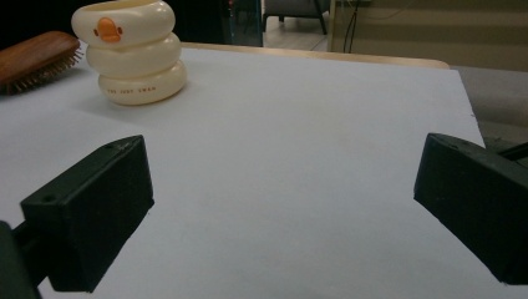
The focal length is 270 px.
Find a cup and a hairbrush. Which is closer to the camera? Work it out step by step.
Cup: at (131, 52), depth ≈ 27.6 cm
Hairbrush: at (34, 56), depth ≈ 36.7 cm
Compare the depths: 27.6 < 36.7
Answer: cup
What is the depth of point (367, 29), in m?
1.369
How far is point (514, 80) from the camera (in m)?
1.976
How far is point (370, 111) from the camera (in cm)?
26.9
